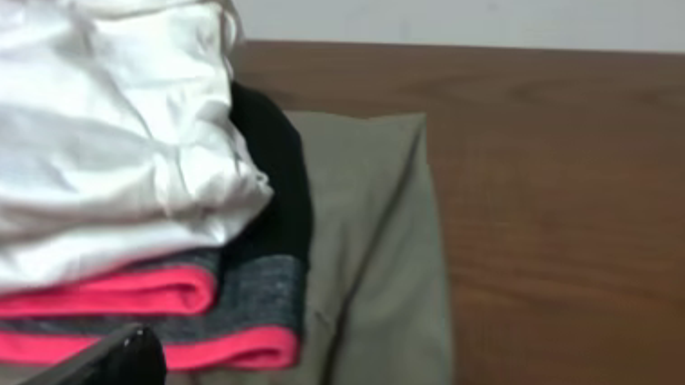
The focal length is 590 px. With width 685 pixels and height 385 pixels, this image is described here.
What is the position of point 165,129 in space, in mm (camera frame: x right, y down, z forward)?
(-77, -29, 273)

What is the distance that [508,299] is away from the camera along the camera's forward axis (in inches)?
12.48

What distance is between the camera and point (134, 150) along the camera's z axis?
0.236 m

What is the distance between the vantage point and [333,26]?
60.9cm

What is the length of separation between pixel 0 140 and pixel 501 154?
1.029 ft

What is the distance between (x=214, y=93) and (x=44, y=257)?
0.114 metres

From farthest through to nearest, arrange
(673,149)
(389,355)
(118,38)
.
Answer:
(673,149), (118,38), (389,355)

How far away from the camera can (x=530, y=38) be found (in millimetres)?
578

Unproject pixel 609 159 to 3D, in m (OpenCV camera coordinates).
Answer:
(0.200, -0.024, 0.416)

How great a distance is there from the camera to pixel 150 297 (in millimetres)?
250

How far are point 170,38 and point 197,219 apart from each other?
13.1cm

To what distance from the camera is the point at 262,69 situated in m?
0.573

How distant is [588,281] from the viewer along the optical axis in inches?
12.70

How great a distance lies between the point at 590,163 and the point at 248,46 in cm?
37.1

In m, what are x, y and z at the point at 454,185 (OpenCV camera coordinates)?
(0.079, -0.005, 0.404)

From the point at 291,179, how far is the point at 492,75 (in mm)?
299

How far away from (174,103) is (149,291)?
0.301ft

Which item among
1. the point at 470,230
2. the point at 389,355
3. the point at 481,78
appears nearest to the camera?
the point at 389,355

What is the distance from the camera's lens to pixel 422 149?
1.318ft

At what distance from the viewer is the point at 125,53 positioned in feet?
1.037

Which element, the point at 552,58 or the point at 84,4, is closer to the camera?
the point at 84,4

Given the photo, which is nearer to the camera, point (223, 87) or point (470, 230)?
point (223, 87)

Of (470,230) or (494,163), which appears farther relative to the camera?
(494,163)
